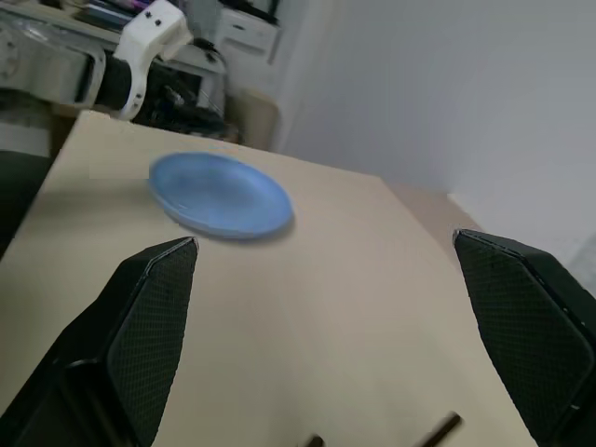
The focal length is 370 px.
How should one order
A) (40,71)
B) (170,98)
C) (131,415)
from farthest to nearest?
1. (170,98)
2. (40,71)
3. (131,415)

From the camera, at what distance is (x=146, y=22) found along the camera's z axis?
0.368m

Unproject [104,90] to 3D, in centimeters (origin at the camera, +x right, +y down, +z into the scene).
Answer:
(-18.6, -13.2, 35.9)

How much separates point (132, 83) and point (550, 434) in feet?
1.368

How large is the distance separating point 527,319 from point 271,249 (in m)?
0.400

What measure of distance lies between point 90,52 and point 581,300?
0.399 meters

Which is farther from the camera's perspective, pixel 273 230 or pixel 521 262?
pixel 273 230

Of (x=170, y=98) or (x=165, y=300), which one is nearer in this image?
(x=165, y=300)

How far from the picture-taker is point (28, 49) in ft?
0.970

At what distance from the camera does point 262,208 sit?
1.711 feet

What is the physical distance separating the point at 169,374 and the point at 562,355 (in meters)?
0.075

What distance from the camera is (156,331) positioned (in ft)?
0.238

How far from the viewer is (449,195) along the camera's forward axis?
84.9 centimetres

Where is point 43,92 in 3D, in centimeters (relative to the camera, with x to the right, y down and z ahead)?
(-22.1, -11.7, 32.1)

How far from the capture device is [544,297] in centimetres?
6.7

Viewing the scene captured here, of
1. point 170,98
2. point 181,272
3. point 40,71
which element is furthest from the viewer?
point 170,98

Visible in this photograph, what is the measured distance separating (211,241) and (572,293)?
1.292 feet

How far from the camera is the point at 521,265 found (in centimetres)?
7.3

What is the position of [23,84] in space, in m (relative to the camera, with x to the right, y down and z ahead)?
(-0.228, -0.119, 0.308)

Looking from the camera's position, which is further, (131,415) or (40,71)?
(40,71)

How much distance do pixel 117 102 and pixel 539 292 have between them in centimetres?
40.4

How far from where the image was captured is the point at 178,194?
0.474 m

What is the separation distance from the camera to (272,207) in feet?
1.739
